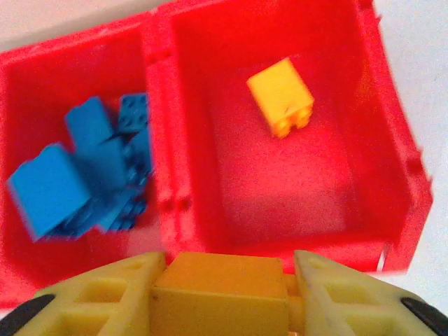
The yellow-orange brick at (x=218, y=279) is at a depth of 3 in.
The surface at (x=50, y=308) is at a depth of 2 in.
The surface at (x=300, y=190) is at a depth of 8 in.
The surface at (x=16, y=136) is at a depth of 7 in.
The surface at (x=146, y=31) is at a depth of 7 in.
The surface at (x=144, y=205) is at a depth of 9 in.
